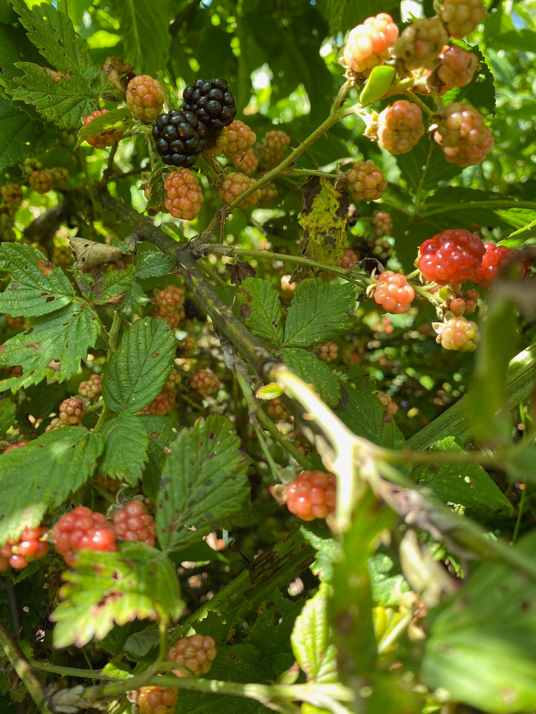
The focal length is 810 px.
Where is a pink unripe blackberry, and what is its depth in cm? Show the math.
Pixel: (369, 43)
Opposite edges: (348, 69), (391, 17)
Apparent span = √((391 − 348)² + (69 − 17)²) = 67 px
Real span ≈ 1.6 cm
Distance = focal length × real span / apparent span = 810 × 1.6 / 67 = 19.3 cm
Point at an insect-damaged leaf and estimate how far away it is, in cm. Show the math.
Pixel: (321, 224)
Opposite edges: (314, 276), (327, 178)
Apparent span = √((327 − 314)² + (276 − 178)²) = 99 px
Real span ≈ 3.1 cm
Distance = focal length × real span / apparent span = 810 × 3.1 / 99 = 25.4 cm
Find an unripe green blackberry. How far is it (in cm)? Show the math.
Pixel: (421, 43)
Opposite edges: (403, 62), (441, 22)
Apparent span = √((441 − 403)² + (62 − 22)²) = 55 px
Real span ≈ 1.3 cm
Distance = focal length × real span / apparent span = 810 × 1.3 / 55 = 19.1 cm
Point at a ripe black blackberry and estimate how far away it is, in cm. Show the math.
Pixel: (179, 138)
Opposite edges: (169, 112), (189, 167)
Apparent span = √((189 − 169)² + (167 − 112)²) = 59 px
Real span ≈ 1.7 cm
Distance = focal length × real span / apparent span = 810 × 1.7 / 59 = 23.3 cm
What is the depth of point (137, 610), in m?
0.170
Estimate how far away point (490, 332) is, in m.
0.142
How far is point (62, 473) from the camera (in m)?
0.203
